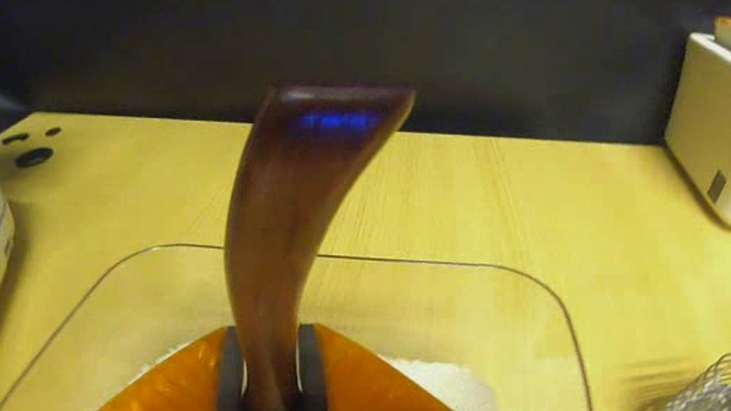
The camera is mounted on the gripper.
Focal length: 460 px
Question: From the camera, how far is pixel [348, 77]? In millimeters, please. Roughly is fine. Tell me briefly.
Answer: Pixel [348, 77] appears at a camera distance of 482 mm.

Question: From the camera, how far is pixel [256, 264]? In millimeters, please. Roughly is fine. Tell me briefly.
Answer: Pixel [256, 264] appears at a camera distance of 92 mm.

Question: From the camera, how far is pixel [570, 264]? In millimeters, please. Roughly is fine. Tell me briefly.
Answer: Pixel [570, 264] appears at a camera distance of 351 mm.

Question: From the camera, how far is pixel [425, 70]? In millimeters, please. Roughly is fine. Tell me briefly.
Answer: Pixel [425, 70] appears at a camera distance of 466 mm.

